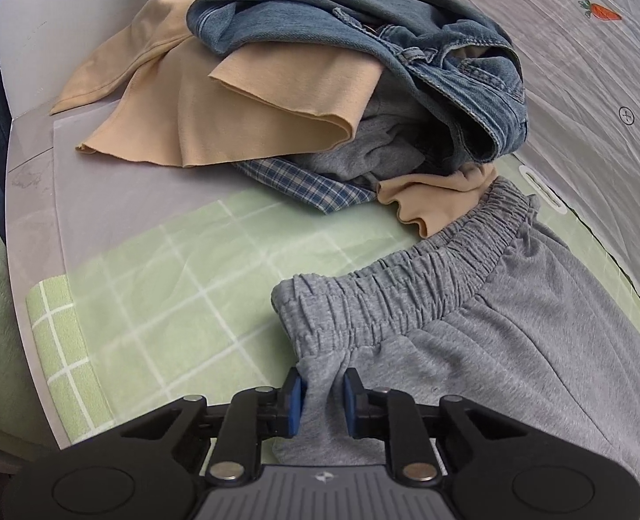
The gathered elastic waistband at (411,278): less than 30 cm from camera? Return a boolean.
True
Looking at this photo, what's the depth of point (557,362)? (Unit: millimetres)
About 187 mm from the camera.
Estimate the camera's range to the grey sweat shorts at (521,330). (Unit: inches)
It's roughly 7.6 in from the lens.
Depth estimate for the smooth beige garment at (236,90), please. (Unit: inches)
Maybe 8.0 in.
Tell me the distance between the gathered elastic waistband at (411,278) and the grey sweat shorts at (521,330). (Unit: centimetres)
The distance is about 9.1 cm.
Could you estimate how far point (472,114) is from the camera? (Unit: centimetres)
I'd say 19.0 cm.
